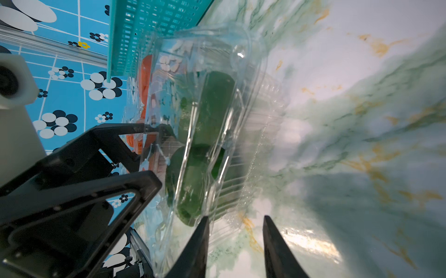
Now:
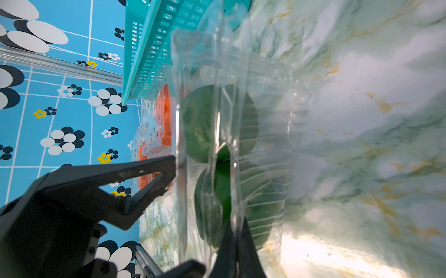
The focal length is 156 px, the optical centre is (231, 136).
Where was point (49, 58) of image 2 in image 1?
[38, 38]
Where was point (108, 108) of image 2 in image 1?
[102, 92]
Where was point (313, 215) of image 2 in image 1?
[295, 187]
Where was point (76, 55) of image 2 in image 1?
[66, 35]
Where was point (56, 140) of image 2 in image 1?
[47, 123]
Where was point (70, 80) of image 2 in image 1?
[61, 61]
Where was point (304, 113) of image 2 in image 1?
[289, 73]
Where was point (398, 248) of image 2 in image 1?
[387, 218]
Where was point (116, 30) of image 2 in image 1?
[106, 7]
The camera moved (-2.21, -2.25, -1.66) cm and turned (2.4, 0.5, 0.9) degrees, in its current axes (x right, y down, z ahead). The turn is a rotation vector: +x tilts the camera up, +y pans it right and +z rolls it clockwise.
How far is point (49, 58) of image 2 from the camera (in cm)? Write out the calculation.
Match in image 1: (38, 38)
Lens distortion: small, but non-square pixels can throw off triangulation
Estimated depth ≈ 59.0 cm
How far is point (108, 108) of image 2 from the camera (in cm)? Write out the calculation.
Match in image 1: (102, 92)
Lens distortion: small
With the camera's turn undone = (102, 92) rotated by (-2.4, -0.5, -0.9) degrees = (100, 101)
Disparity in x = 100 − 108 = -8 px, too small to triangulate
Estimated depth ≈ 71.2 cm
